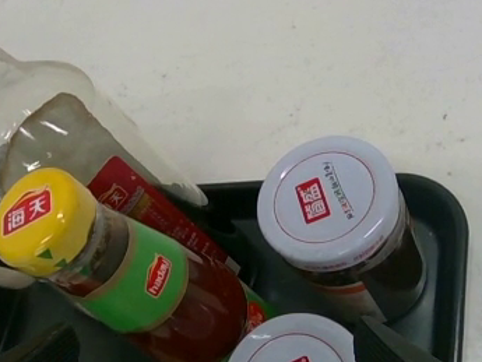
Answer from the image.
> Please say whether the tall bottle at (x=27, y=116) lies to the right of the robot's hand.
no
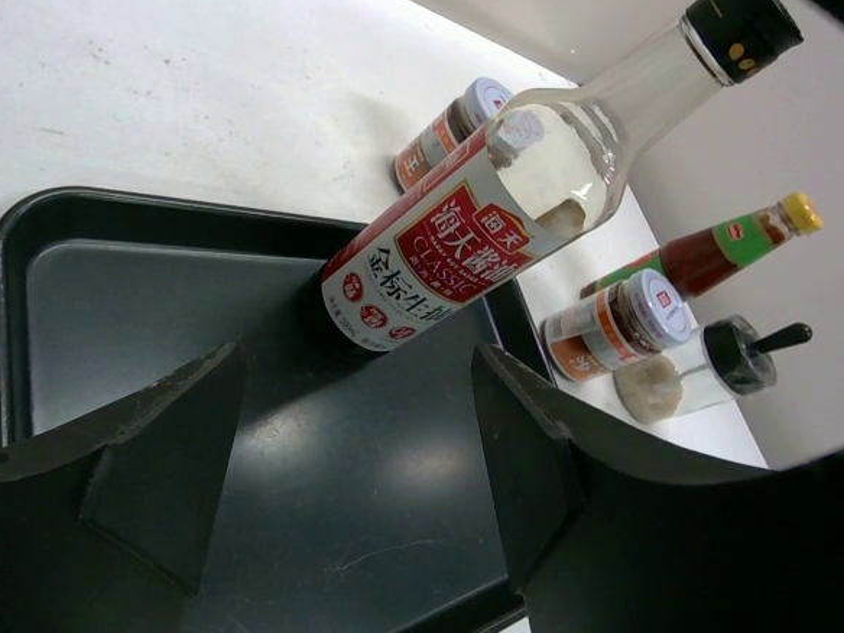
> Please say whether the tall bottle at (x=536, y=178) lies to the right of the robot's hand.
yes
